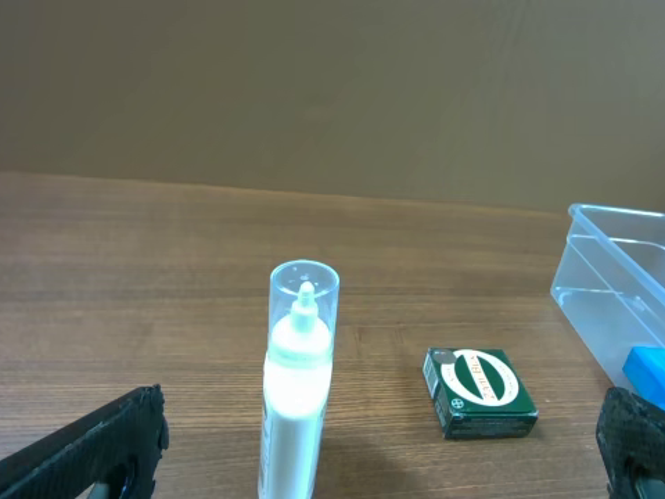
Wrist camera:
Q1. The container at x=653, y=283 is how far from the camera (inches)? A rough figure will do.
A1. 13

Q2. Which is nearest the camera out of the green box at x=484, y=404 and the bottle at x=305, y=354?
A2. bottle

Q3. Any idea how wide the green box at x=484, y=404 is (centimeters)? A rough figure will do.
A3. 7

